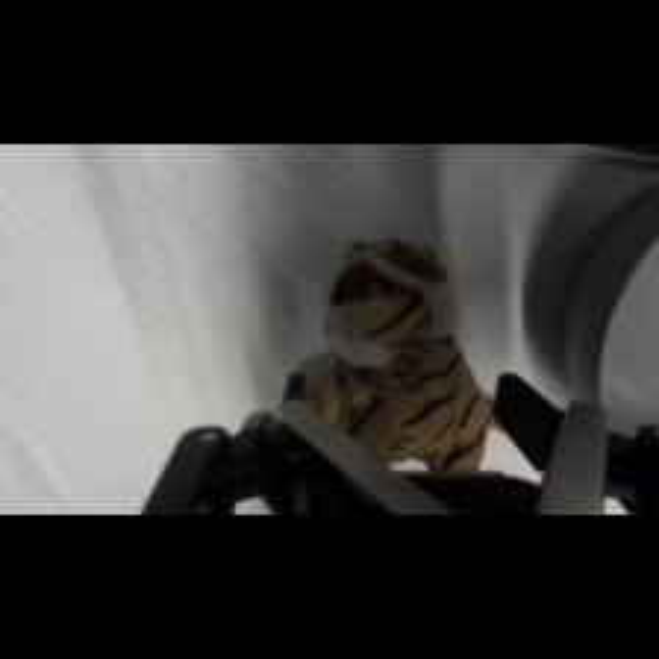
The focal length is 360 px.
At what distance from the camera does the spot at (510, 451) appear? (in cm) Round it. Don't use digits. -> twenty-three centimetres
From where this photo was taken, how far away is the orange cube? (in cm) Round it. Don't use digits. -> no orange cube in view
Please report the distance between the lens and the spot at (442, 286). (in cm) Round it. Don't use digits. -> fifteen centimetres
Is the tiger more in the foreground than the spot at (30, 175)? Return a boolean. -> true
